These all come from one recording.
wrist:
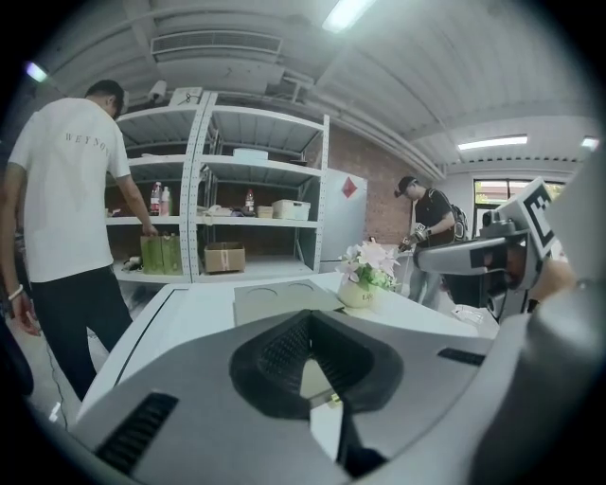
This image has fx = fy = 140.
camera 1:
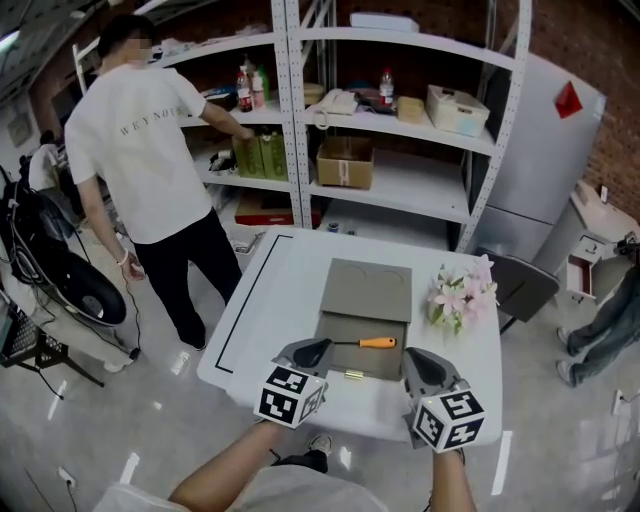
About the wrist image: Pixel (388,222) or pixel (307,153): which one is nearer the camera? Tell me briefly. Pixel (307,153) is closest.
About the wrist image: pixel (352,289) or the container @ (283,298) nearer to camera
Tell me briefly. The container @ (283,298) is closer.
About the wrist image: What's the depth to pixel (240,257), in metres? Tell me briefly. 0.98 metres, roughly.
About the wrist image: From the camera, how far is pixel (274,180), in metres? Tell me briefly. Roughly 1.38 metres from the viewpoint.
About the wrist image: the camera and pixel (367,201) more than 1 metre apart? Yes
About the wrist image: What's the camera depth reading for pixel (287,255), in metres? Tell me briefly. I'd estimate 1.70 metres.
